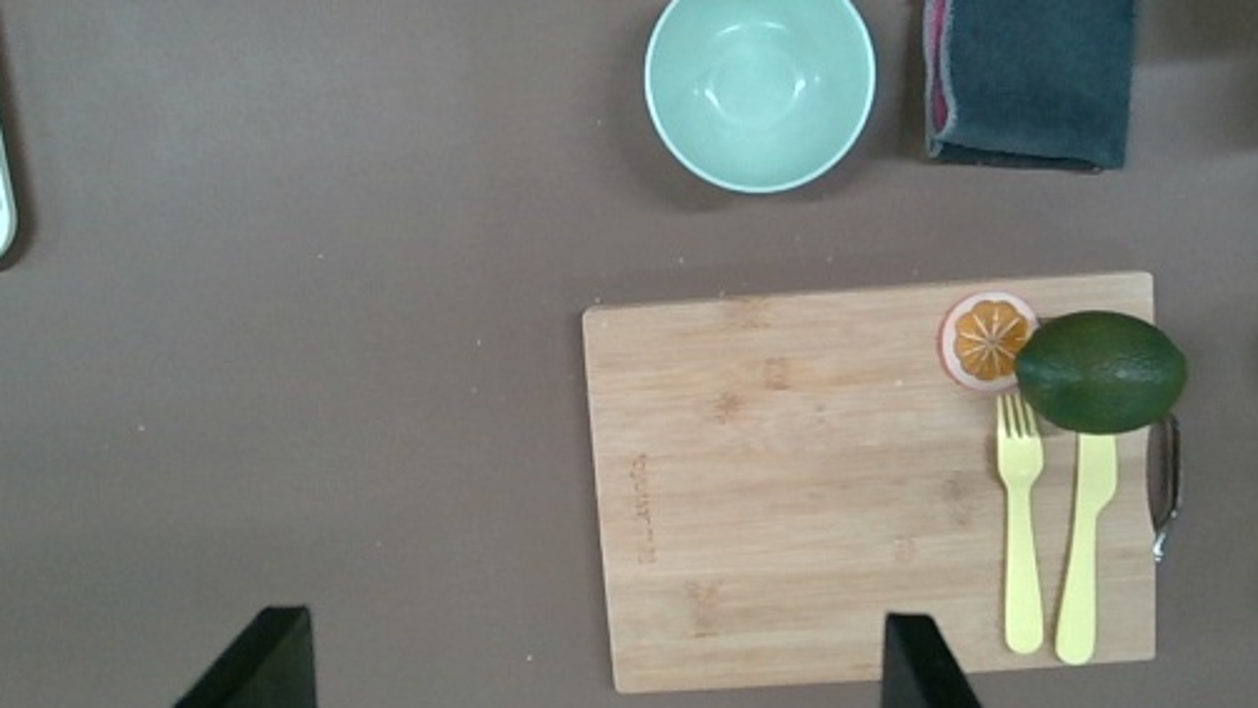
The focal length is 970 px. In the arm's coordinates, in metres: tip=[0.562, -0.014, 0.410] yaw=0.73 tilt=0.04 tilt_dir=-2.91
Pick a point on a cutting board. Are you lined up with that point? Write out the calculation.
Cutting board: at (866, 481)
Going straight down, the gripper lands at: (670, 320)
Error right in the image ≈ 0.114 m
Error up in the image ≈ -0.096 m
Image right, in the arm's axes = (cos(yaw), sin(yaw)) = (cos(0.73), sin(0.73)) = (0.745, 0.667)
Image up, in the arm's axes = (-sin(yaw), cos(yaw)) = (-0.667, 0.745)
Move = error right * image right + error up * image up = 0.114 * (0.745, 0.667) + (-0.096) * (-0.667, 0.745) = (0.149, 0.005) m
Target = tip + move = (0.562, -0.014) + (0.149, 0.005) = (0.711, -0.009) m
Distance to move = sqrt(0.149^2 + 0.005^2) = 0.149 m
Lined up (within 0.02 m)? 0.149 >= 0.02, so no
